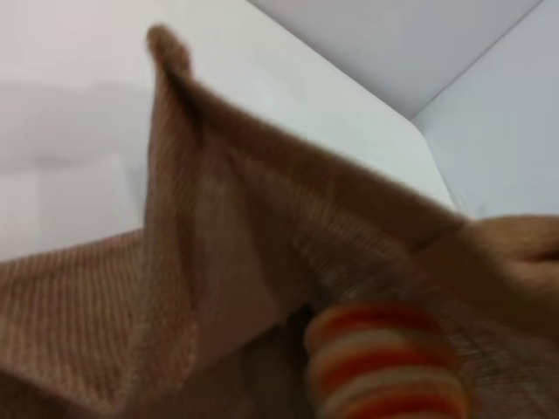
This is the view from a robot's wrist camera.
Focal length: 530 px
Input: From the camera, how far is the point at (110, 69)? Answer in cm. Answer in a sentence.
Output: Seen from the camera, the point at (110, 69) lies at a depth of 33.5 centimetres.
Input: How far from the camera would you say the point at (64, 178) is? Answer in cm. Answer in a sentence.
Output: Seen from the camera, the point at (64, 178) lies at a depth of 25.7 centimetres.
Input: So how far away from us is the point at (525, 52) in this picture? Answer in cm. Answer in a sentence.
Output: The range from the camera to the point at (525, 52) is 66.6 centimetres.
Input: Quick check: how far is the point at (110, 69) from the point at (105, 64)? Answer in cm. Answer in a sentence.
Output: The distance from the point at (110, 69) to the point at (105, 64) is 0.4 centimetres.
